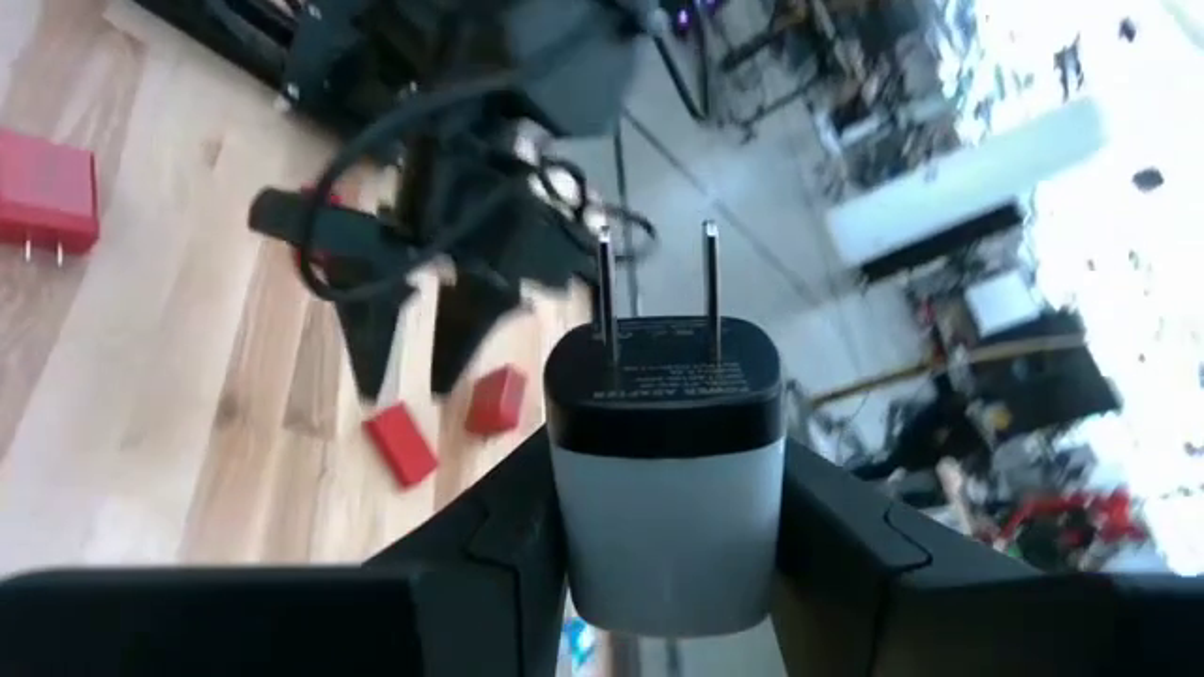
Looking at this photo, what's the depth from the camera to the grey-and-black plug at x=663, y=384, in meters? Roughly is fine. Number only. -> 0.08
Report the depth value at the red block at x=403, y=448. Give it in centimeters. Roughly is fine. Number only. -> 48
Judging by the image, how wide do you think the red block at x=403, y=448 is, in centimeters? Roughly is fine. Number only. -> 3
